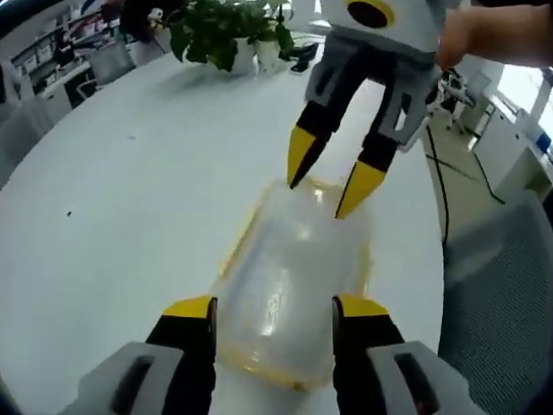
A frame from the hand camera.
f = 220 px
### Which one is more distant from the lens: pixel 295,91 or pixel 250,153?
I think pixel 295,91.

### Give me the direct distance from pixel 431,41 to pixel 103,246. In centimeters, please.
It comes to 39.4 centimetres.

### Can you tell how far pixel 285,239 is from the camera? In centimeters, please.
Close to 25.5 centimetres.

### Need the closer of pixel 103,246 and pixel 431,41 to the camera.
The nearer one is pixel 431,41.

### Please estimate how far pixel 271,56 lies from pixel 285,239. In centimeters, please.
It's about 55.0 centimetres.

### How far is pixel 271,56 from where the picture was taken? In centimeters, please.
Somewhere near 52.3 centimetres.

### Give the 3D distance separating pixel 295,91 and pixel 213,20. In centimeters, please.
Estimated: 29.8 centimetres.

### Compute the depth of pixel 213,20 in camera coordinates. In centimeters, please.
37.2 centimetres.

